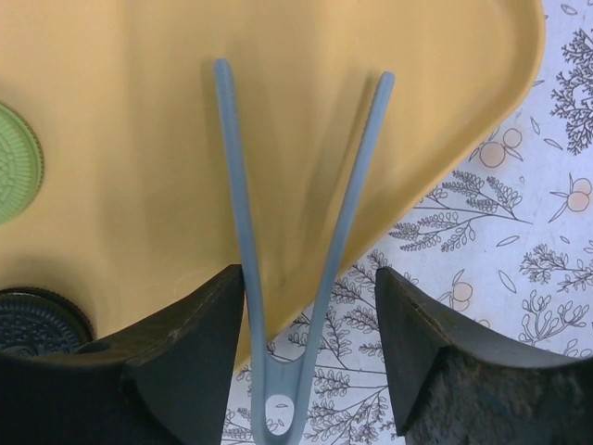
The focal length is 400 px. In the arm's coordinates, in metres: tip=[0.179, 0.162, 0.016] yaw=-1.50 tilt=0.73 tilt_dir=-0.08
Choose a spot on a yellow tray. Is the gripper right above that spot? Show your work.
Yellow tray: pixel (120, 238)
Where the gripper would land: (305, 268)
Error right in the image ~ -0.069 m
Error up in the image ~ 0.015 m
Image right, in the arm's axes = (cos(yaw), sin(yaw)) = (cos(-1.50), sin(-1.50)) = (0.071, -0.997)
Image up, in the arm's axes = (-sin(yaw), cos(yaw)) = (0.997, 0.071)
Move = error right * image right + error up * image up = -0.069 * (0.071, -0.997) + 0.015 * (0.997, 0.071) = (0.010, 0.070) m
Goal = tip + move = (0.179, 0.162) + (0.010, 0.070) = (0.189, 0.232) m
Distance to move = sqrt(0.010**2 + 0.070**2) = 0.071 m
Lined up (within 0.02 m)? 0.071 >= 0.02, so no
